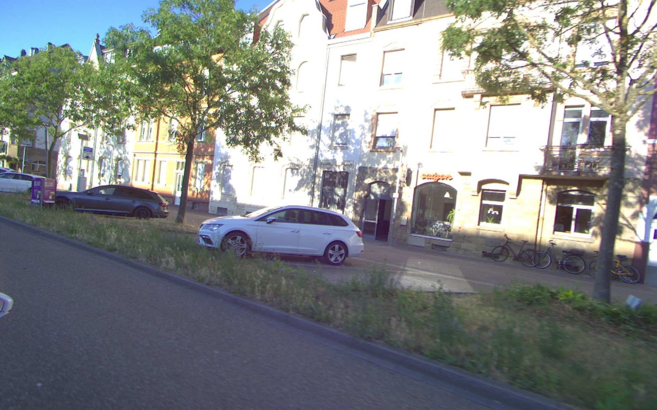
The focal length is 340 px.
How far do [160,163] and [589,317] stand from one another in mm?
30546

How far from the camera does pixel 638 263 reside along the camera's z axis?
12.5 meters

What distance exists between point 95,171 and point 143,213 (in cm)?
2583

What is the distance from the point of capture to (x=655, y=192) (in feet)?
40.8

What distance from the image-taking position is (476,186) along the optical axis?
14962mm

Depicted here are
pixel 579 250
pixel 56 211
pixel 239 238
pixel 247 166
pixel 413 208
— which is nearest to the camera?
pixel 239 238

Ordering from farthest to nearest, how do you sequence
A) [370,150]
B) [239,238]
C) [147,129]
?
[147,129]
[370,150]
[239,238]

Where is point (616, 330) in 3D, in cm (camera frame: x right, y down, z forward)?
(448, 175, 529)

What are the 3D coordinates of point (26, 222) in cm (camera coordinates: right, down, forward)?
(-879, 24, 977)

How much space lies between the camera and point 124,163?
104 ft

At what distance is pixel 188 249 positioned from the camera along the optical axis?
7012 millimetres

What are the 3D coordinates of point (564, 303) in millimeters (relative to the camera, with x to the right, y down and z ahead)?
(4482, 1654, 6462)

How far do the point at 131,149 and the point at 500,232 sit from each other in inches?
1228

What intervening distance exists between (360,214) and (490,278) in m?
9.22

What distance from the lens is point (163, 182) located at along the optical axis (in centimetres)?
2876

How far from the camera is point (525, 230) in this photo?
1430 cm

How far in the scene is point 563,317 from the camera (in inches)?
224

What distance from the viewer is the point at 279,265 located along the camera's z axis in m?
7.05

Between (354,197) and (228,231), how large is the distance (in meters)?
11.6

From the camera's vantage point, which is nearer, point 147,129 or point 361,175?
point 361,175

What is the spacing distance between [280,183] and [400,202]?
8.05m

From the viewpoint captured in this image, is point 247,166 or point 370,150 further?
point 247,166

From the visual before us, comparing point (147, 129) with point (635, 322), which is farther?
point (147, 129)
